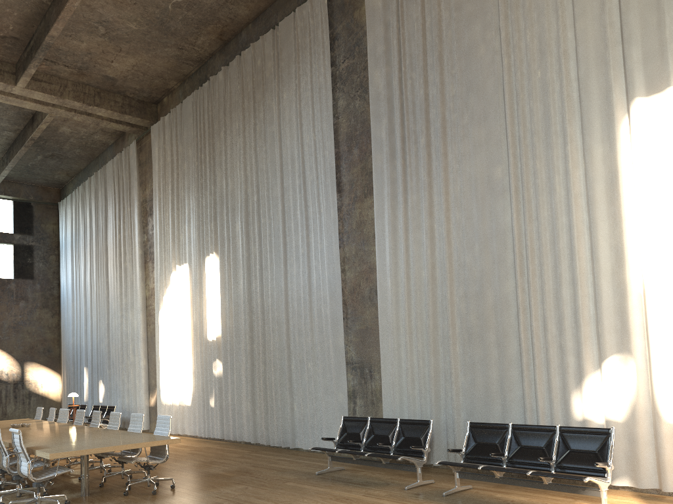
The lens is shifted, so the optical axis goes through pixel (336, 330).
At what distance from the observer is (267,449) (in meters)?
11.8

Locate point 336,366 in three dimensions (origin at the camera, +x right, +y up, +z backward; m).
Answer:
(0.01, -0.65, -10.32)

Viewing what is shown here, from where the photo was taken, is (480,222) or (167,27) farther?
(167,27)

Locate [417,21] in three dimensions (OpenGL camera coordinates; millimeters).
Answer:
(1256, 4774, -8939)

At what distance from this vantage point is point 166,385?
15.4 meters

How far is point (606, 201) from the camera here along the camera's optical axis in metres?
6.77

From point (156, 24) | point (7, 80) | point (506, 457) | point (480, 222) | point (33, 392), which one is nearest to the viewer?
point (506, 457)

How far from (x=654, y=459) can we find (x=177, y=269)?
11857mm

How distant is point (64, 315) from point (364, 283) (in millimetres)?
16534

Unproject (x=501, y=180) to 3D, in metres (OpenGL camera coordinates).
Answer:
(2.24, 2.03, -7.81)

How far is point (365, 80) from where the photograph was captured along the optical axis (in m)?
10.1

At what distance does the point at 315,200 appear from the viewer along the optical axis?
10826mm

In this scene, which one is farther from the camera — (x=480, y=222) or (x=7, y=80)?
(x=7, y=80)

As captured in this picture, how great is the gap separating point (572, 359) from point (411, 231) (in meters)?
3.19

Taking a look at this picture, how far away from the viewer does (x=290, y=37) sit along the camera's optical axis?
11.5 metres

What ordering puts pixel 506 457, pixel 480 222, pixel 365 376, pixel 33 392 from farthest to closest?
1. pixel 33 392
2. pixel 365 376
3. pixel 480 222
4. pixel 506 457

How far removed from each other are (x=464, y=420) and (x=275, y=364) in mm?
4666

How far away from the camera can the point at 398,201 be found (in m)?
9.33

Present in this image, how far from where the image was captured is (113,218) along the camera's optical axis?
1854cm

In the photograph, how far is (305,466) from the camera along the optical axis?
9.49 metres

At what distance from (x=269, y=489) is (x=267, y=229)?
6.04 m

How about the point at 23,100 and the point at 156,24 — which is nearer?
the point at 156,24

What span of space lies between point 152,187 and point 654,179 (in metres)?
13.8
